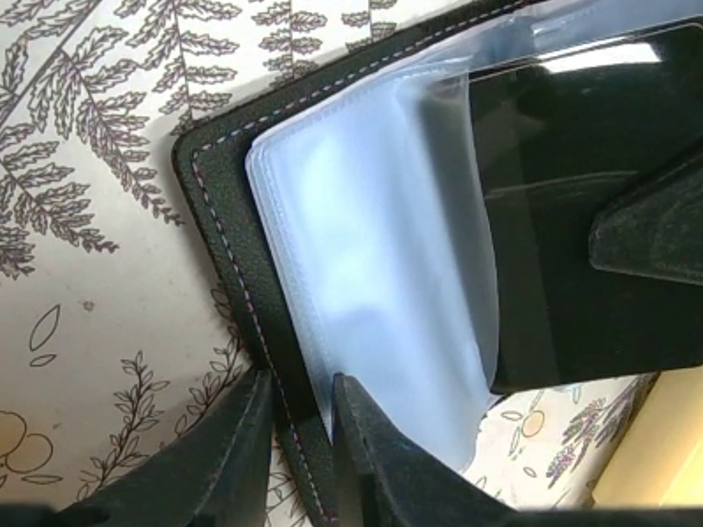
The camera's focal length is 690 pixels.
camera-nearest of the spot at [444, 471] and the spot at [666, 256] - the spot at [444, 471]
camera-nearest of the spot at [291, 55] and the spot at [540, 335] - the spot at [291, 55]
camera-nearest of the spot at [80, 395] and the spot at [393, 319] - the spot at [80, 395]
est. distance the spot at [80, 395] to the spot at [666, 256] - 12.4 cm
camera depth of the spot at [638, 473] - 21.9 cm
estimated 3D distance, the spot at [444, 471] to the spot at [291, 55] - 8.0 cm
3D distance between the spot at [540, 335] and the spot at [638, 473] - 7.9 cm
